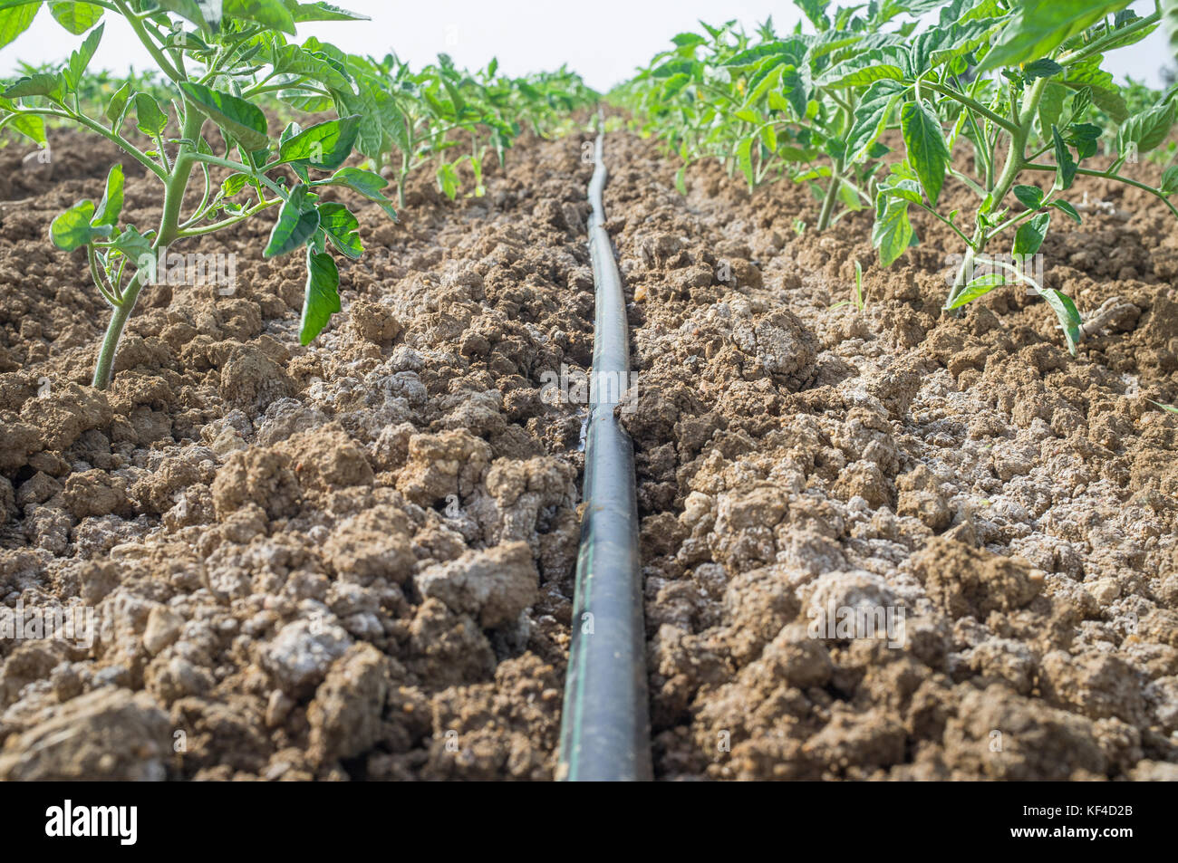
Tell me the distance from the viewpoint to the plant stem located at [160, 242]. Tell me briefly.
Approximately 47.9 cm.
how far is the plant stem located at [160, 242] from the green leaf located at [925, 146] in real life
Tell me briefly.
It comes to 42.1 cm.
What distance is the green leaf located at [925, 146] from the camera at? Tell me briefly.
Looks like 49.9 cm.
